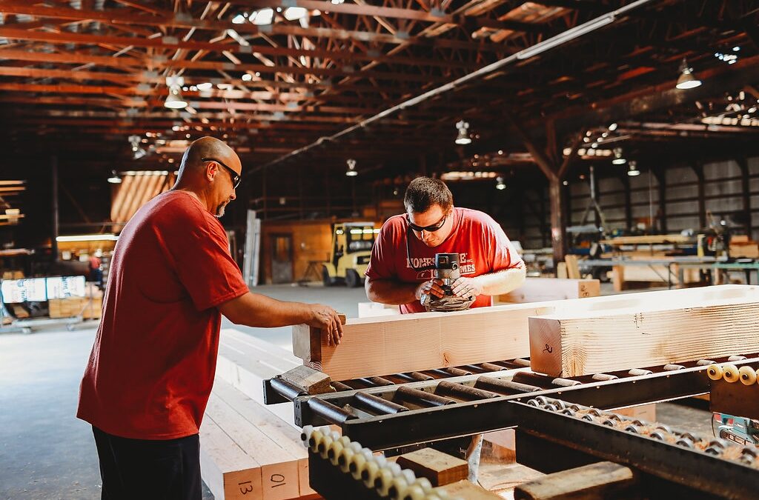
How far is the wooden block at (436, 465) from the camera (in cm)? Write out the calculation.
Endpoints: (400, 456), (467, 479)
Physical size ≈ 17.3 cm
Size in pixels = √((467 − 400)² + (479 − 456)²) = 71 px
Focal length ≈ 610 px
Distance = focal length × physical size / size in pixels = 610 × 17.3 / 71 = 148.6 cm
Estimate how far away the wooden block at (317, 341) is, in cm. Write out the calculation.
Endpoints: (295, 326), (343, 326)
Physical size ≈ 18.0 cm
Size in pixels = 343 − 295 = 48 px
Distance = focal length × physical size / size in pixels = 610 × 18.0 / 48 = 228.8 cm
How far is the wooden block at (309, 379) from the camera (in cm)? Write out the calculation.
Endpoints: (290, 369), (330, 391)
Physical size ≈ 15.6 cm
Size in pixels = √((330 − 290)² + (391 − 369)²) = 46 px
Distance = focal length × physical size / size in pixels = 610 × 15.6 / 46 = 206.9 cm
